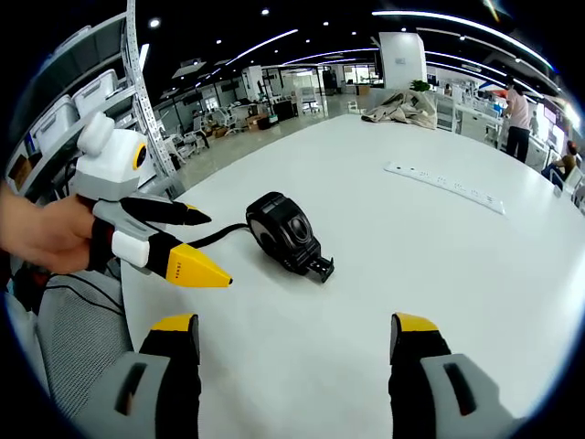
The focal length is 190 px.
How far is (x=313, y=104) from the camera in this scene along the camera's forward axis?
15.540ft

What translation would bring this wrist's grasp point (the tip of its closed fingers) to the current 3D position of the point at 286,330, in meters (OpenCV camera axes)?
(-0.014, 0.048, 0.057)

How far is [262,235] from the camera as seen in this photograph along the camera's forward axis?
229mm

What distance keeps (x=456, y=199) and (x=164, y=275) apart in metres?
0.447

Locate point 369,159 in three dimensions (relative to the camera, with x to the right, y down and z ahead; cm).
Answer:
(18.4, -16.7, 43.9)

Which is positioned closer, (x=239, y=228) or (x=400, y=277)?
(x=400, y=277)

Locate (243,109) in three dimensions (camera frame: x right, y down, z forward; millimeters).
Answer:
(-1424, -3181, 4423)

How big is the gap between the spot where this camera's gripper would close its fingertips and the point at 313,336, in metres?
0.070

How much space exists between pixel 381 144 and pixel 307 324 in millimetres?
539

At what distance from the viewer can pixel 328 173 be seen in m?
0.413

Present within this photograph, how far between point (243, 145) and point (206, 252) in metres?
3.644

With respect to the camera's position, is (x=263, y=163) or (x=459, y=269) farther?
(x=263, y=163)

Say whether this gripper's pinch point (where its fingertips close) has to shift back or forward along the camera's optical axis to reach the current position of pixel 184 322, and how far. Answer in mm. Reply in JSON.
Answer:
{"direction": "back", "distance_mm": 42}

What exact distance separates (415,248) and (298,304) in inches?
6.71

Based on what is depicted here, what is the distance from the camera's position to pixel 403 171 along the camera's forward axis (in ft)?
1.227

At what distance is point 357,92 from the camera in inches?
189.48

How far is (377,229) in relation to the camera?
0.869 ft

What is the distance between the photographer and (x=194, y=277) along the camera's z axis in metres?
0.126

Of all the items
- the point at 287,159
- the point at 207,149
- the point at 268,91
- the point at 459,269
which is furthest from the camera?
the point at 268,91

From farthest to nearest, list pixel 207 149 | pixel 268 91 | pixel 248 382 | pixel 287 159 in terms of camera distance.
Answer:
pixel 268 91 → pixel 207 149 → pixel 287 159 → pixel 248 382

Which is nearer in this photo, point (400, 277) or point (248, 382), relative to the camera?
point (248, 382)

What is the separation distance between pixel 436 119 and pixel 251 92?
5578 mm

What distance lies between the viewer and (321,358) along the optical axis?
153 mm

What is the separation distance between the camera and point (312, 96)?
15.936 feet

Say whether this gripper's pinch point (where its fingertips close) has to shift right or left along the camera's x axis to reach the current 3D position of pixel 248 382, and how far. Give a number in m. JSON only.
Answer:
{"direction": "left", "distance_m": 0.052}

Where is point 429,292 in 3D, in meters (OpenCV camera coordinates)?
(0.154, 0.076, 0.176)

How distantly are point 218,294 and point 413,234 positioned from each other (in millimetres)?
284
